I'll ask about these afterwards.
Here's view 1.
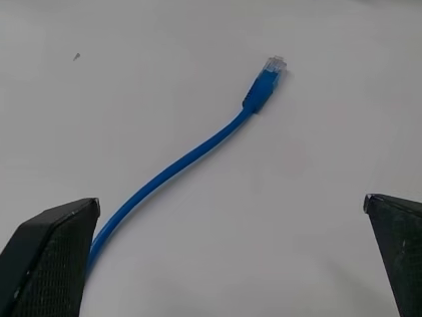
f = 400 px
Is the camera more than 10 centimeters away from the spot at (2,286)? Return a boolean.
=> False
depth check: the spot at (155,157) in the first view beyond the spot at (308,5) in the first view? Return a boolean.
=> False
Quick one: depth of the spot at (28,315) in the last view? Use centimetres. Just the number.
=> 6.0
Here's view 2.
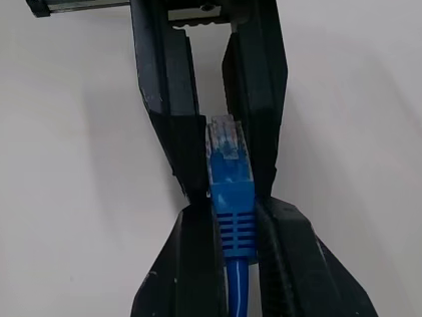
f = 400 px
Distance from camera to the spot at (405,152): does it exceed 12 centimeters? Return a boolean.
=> True
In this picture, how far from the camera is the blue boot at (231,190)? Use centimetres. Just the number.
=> 9.2
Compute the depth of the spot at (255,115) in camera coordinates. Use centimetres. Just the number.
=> 10.4
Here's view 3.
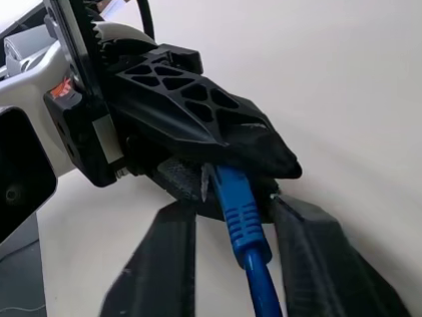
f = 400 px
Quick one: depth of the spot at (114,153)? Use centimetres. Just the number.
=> 16.0
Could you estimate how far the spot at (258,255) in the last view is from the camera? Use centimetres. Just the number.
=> 9.6
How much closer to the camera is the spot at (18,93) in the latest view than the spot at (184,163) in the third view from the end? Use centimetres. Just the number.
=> 2.9
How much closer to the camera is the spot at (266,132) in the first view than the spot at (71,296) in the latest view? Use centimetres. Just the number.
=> 3.8
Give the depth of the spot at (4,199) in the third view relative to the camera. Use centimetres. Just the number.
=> 14.3
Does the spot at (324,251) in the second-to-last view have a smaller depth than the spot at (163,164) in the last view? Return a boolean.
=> True
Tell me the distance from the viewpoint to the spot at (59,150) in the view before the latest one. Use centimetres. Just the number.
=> 17.4
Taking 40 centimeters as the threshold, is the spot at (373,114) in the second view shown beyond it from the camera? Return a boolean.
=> False
